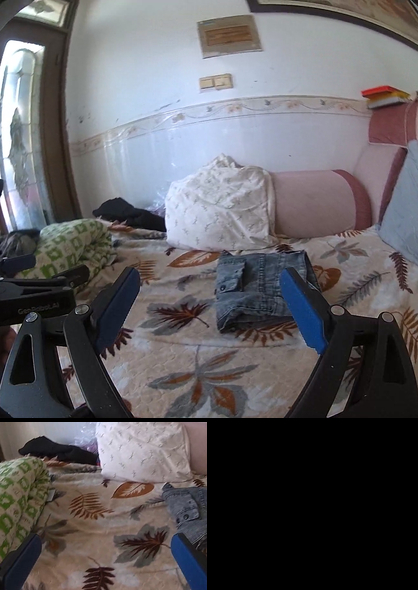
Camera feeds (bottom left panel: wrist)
[request] How far apart, point to point, are the leaf-print bedspread @ [98, 558] and the green-and-white rolled blanket @ [6, 507]?
[reply] 23.3 cm
[request] How far apart, point to point, are the folded grey-blue denim pants @ [203, 515] and point [120, 451]?
[reply] 38.2 cm
[request] How far apart, point to point, are point [47, 495] and the white patterned pillow @ [144, 448]?
[reply] 39.8 cm
[request] How far apart, point to point, are point [1, 458] and point [32, 550]?
[reply] 118.9 cm
[request] How far apart, point to point, are point [52, 569] and point [188, 554]?
[reply] 30.4 cm
[request] Report the depth value at the folded grey-blue denim pants @ [203, 515].
[reply] 33.6 cm
